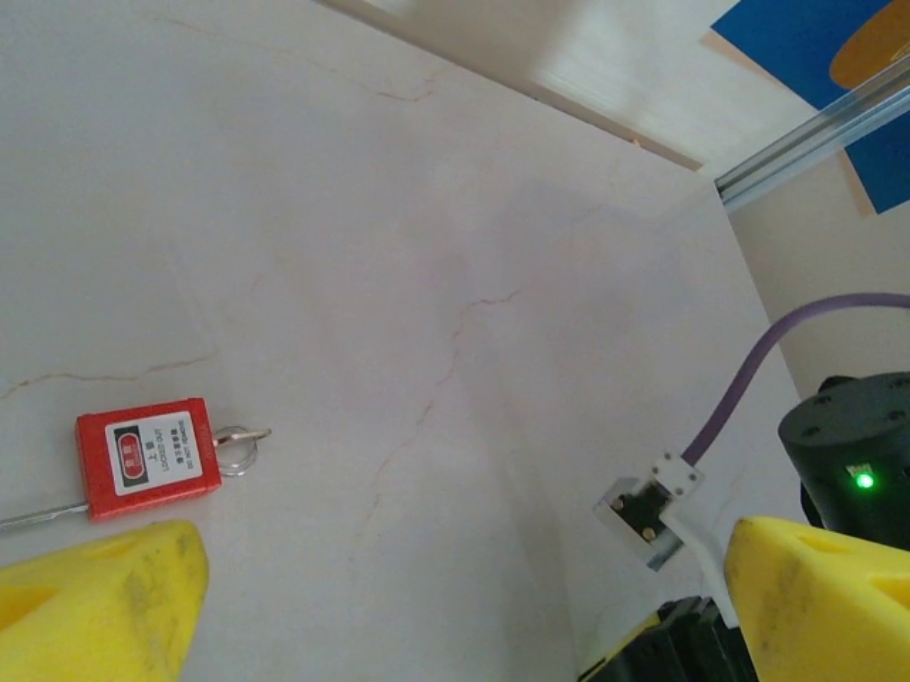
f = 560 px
In image pixels, stepping by dx = x of the black housing @ (853, 455) minus x of the key @ (239, 452) moves you which way, left or right?
Answer: Right
If the photo were mistakenly rotated 180 degrees and then flipped left-to-right, which side of centre would the black housing @ (853, 455) be on, right or left?
Answer: Right
If the image were mistakenly rotated 180 degrees, which side of centre would the red padlock @ (147, 463) land on, left or right?
Answer: Right
